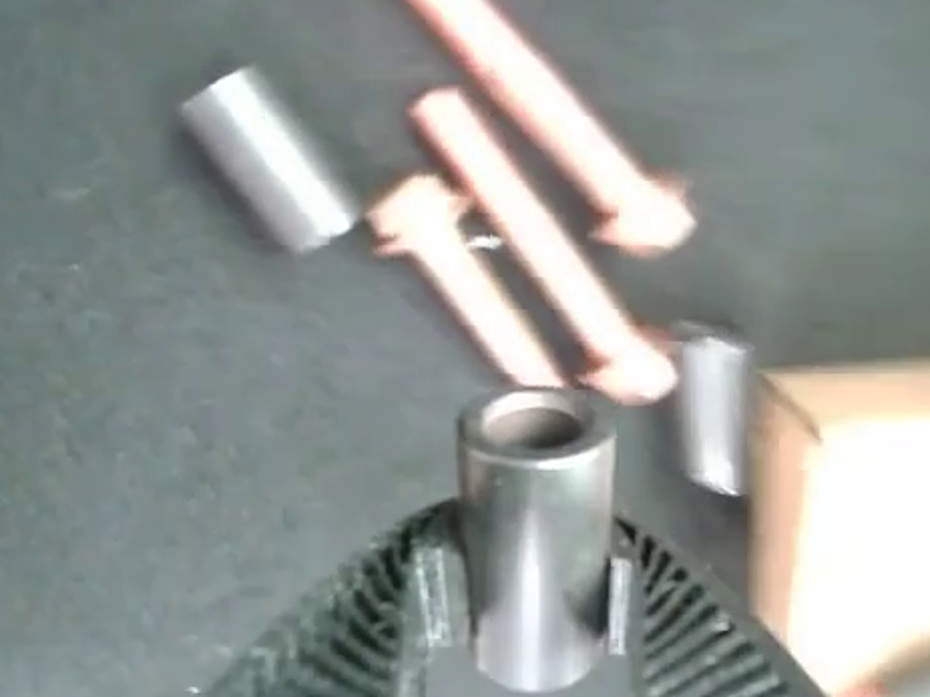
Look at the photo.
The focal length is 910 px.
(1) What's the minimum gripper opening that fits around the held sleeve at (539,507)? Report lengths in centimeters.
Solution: 1.9 centimeters
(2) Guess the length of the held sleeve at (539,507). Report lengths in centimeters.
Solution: 4.1 centimeters
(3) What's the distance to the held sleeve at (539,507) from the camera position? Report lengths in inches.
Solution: 4.3 inches
